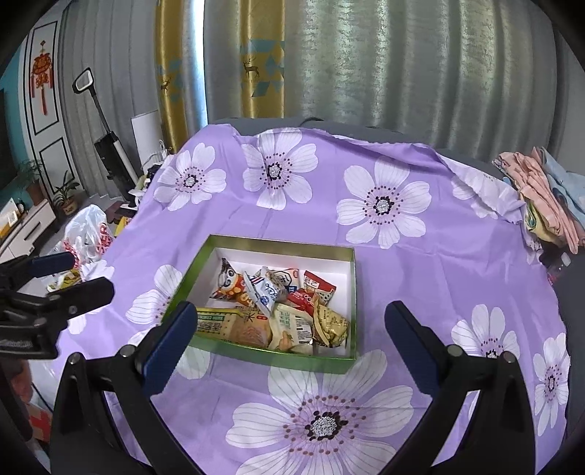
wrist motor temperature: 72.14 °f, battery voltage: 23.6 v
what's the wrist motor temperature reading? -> 72.14 °f
Order point (263,243) and the upright vacuum at (110,153) by distance to the camera: which is closest? Tell me briefly. -> Point (263,243).
From the camera's point of view, is point (249,216) more than 1 meter away? (yes/no) -> no
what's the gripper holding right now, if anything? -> nothing
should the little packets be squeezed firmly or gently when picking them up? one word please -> gently
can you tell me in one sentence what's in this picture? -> an open box of small snack packets sits on a bed with a purple floral sheet, with black robot grippers reaching in and grey curtains behind.
How far away from the viewer does point (304,250) sit? Use metres. Tell me briefly. -> About 0.395 meters from the camera.
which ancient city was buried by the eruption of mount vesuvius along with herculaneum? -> pompeii
Find the distance between point (296,315) and the camera. Use metres. Tell me briefly. -> Point (296,315) sits about 0.321 meters away.
